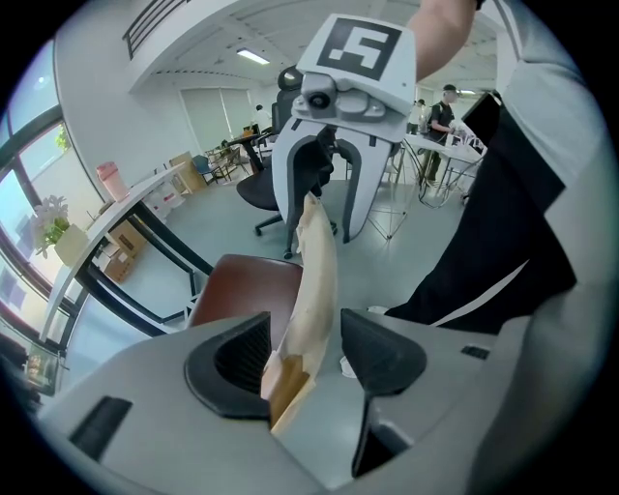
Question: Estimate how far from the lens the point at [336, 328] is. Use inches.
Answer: It's about 27.1 inches away.

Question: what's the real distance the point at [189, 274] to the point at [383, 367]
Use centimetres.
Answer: About 135.8 centimetres, straight-line.

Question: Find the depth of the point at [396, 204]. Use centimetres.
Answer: 127.8 centimetres or so.

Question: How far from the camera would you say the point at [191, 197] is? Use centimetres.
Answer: 220.1 centimetres.

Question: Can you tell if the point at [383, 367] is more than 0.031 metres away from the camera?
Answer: yes

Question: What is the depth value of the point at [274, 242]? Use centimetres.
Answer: Around 114.9 centimetres.

